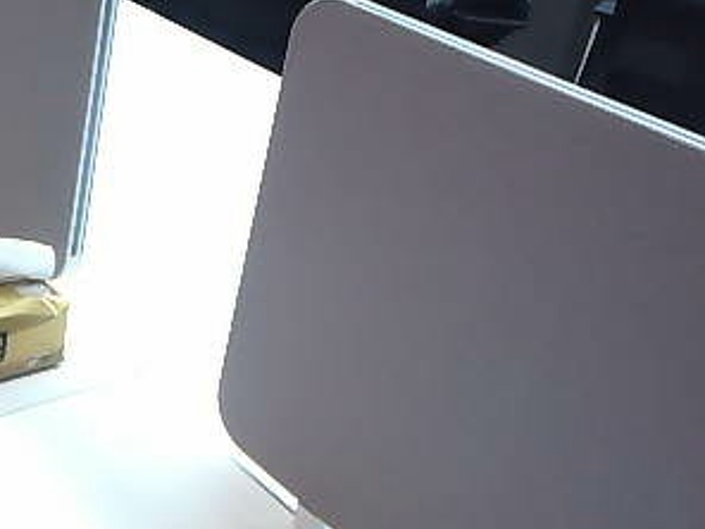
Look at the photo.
### i need the depth for the surface at column 234, row 361
I need it in millimetres. Format: JSON
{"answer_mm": 737}

### How far apart are the surface at column 699, row 101 and the surface at column 234, row 361 in real space, point to point, in millimetres? Format: JSON
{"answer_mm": 2479}

### Report the depth value at the surface at column 241, row 213. I need it in millimetres. Format: JSON
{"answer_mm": 1173}

### Work out how far the surface at column 232, row 282 is from the camera's viewpoint. I need it in millimetres. Format: JSON
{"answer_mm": 1024}

### Could you estimate how far the surface at column 699, row 101 is from the camera, in millimetres? Format: JSON
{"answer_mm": 2949}

